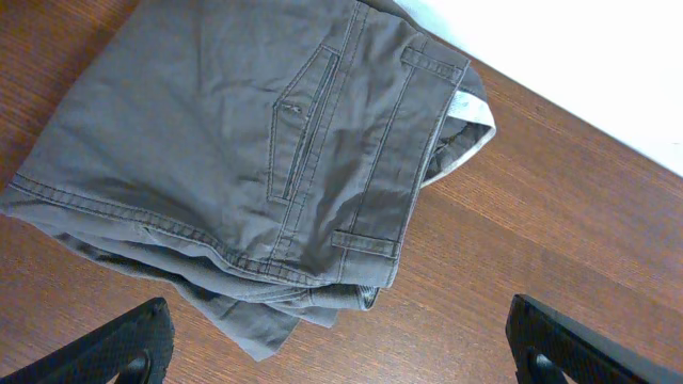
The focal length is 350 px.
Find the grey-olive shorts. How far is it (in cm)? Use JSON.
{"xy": [245, 160], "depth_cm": 25.2}
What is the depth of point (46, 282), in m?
0.250
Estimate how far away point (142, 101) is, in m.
0.244
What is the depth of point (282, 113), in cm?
26.0
